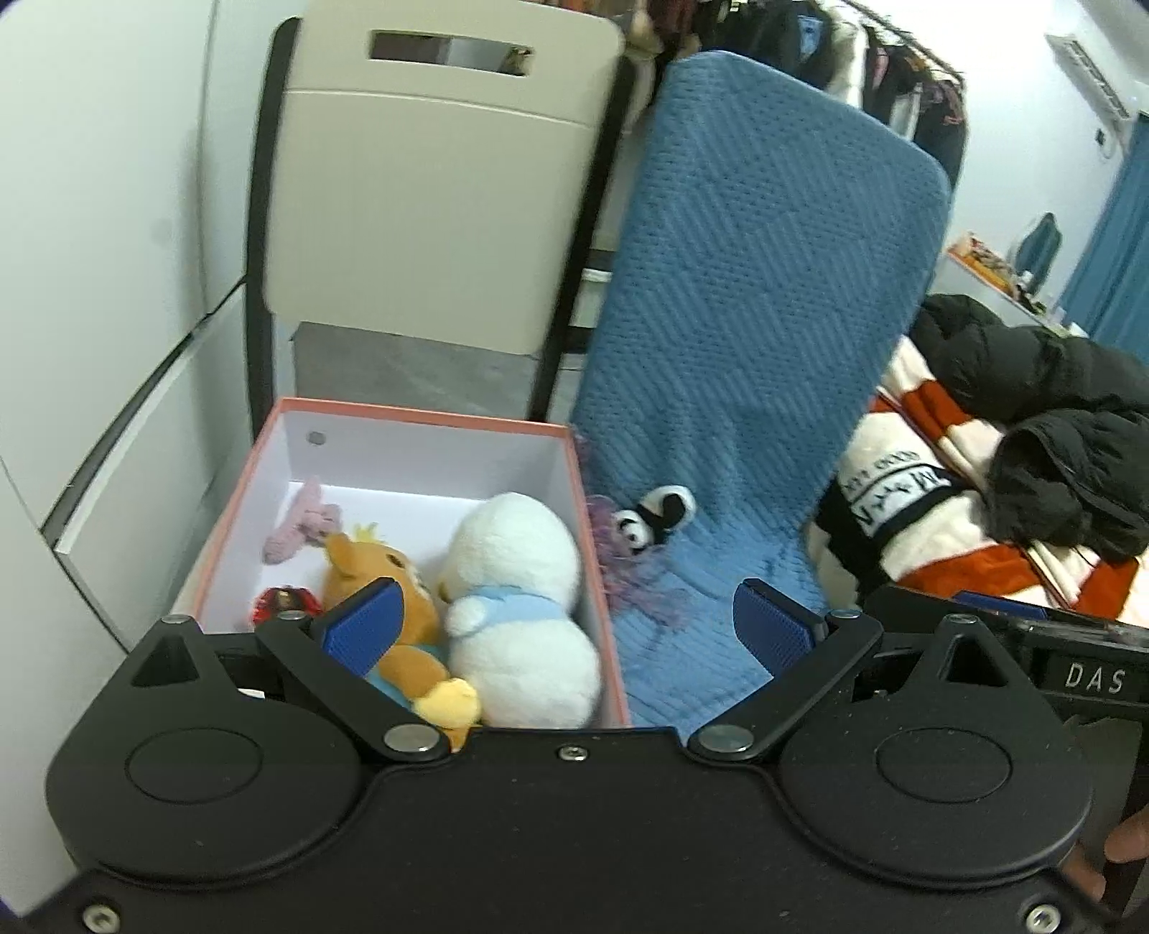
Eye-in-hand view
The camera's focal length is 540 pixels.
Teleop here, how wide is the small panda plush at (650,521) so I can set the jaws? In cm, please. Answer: It's about 5.5 cm across.
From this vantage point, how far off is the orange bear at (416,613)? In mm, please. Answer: The orange bear at (416,613) sits about 371 mm away.
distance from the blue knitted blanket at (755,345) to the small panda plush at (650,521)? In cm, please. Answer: Somewhere around 23.0 cm.
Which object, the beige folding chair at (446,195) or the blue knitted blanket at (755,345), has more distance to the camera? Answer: The blue knitted blanket, by depth.
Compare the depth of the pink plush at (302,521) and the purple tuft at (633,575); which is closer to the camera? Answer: The pink plush is closer to the camera.
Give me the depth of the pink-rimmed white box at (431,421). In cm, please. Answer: About 54.4 cm.
